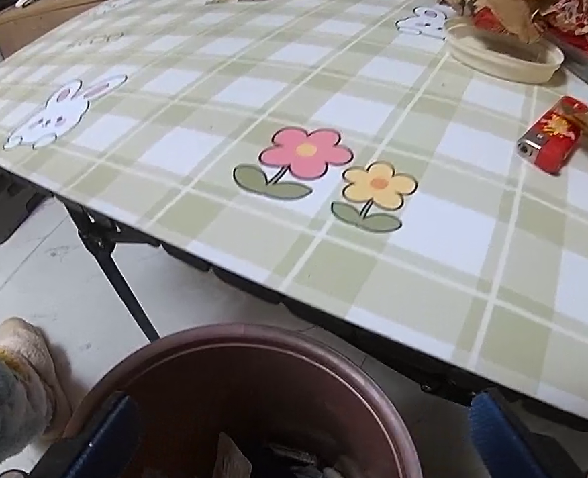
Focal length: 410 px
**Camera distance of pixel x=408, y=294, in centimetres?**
About 13.3 centimetres.

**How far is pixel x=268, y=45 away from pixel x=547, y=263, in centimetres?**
About 24.1 centimetres.

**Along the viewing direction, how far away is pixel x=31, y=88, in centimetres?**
31.0 centimetres, roughly.

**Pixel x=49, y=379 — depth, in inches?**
Estimated at 23.1 inches.

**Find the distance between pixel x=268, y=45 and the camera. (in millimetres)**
About 284 millimetres.

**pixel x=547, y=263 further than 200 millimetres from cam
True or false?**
false

